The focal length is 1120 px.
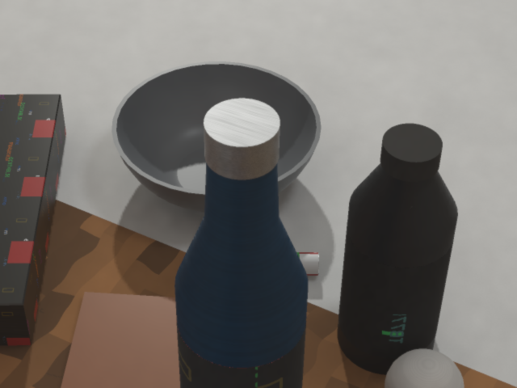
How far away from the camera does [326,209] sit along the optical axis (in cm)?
73.6

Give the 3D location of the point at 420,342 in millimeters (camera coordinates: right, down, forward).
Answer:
(91, 83, 623)

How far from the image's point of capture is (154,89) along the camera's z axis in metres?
0.764

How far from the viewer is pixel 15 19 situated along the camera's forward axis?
0.893 metres

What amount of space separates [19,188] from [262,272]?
272 mm

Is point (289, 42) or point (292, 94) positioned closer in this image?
point (292, 94)

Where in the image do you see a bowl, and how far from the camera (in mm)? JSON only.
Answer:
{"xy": [175, 125], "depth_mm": 775}

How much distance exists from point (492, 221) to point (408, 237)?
18.4 centimetres

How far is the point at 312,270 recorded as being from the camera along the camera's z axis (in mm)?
683

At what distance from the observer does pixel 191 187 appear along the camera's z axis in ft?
2.442

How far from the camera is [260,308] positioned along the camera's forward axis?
1.559 ft

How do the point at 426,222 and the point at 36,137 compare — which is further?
the point at 36,137

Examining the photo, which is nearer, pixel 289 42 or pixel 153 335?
pixel 153 335

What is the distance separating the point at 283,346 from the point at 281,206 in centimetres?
25.1

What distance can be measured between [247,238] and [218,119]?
5.3 cm

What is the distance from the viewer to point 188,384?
52.3 centimetres

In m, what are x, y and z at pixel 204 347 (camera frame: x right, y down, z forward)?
(-0.024, 0.068, 0.492)

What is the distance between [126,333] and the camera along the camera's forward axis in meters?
0.649
